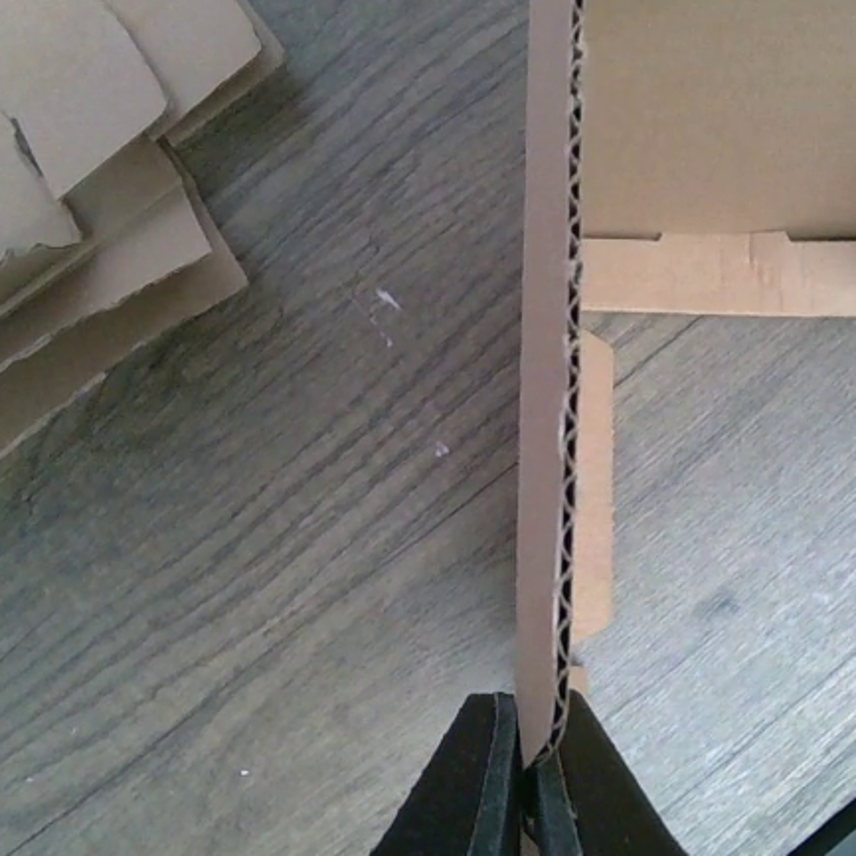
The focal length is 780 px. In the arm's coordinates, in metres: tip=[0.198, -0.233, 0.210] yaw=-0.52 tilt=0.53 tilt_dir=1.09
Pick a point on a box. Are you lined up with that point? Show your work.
Box: pixel (799, 141)
Where the gripper would land: (537, 593)
Error right in the picture: about 0.075 m
Error up in the picture: about 0.131 m
Picture right, in the arm's axes = (cos(yaw), sin(yaw)) = (cos(-0.52), sin(-0.52)) = (0.868, -0.497)
Picture up, in the arm's axes = (-sin(yaw), cos(yaw)) = (0.497, 0.868)
Move = error right * picture right + error up * picture up = 0.075 * (0.868, -0.497) + 0.131 * (0.497, 0.868) = (0.130, 0.076) m
New position = tip + move = (0.198, -0.233) + (0.130, 0.076) = (0.328, -0.157) m
Distance to move = sqrt(0.130^2 + 0.076^2) = 0.151 m
Lined up (within 0.02 m)? 0.151 >= 0.02, so no
